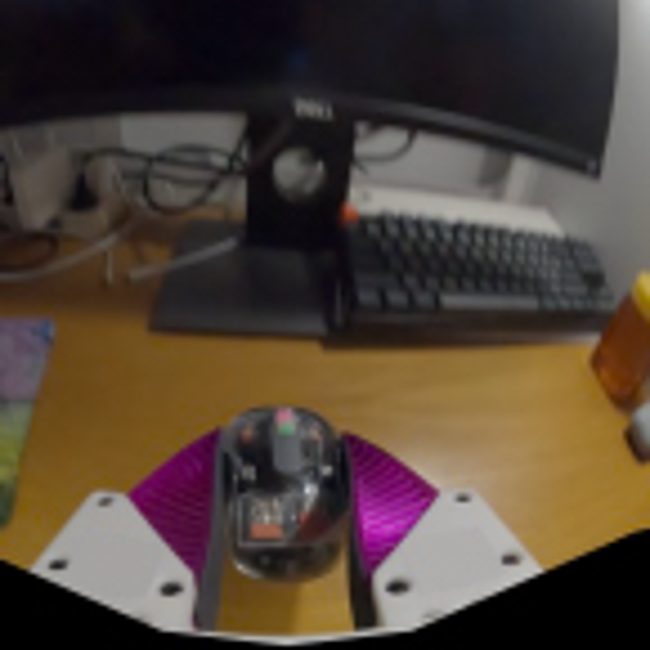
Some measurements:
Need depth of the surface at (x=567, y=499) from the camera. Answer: Depth: 243 mm.
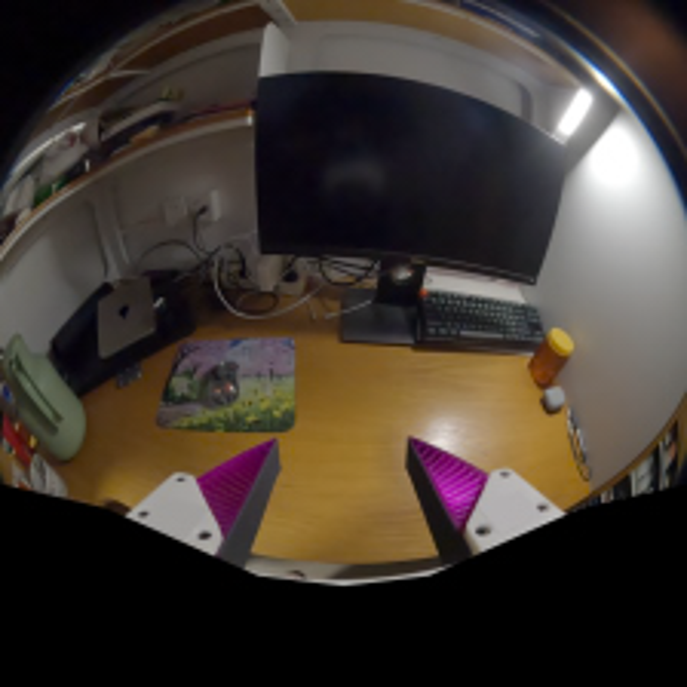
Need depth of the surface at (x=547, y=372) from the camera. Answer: Depth: 471 mm.
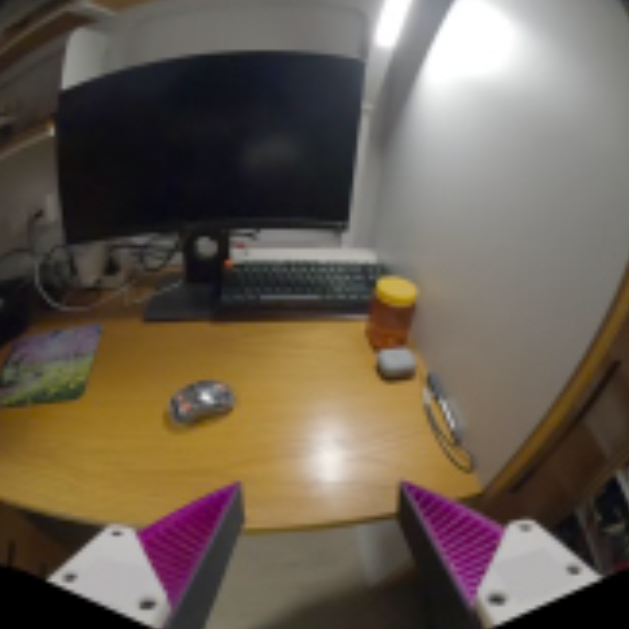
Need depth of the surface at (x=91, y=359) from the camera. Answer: Depth: 533 mm.
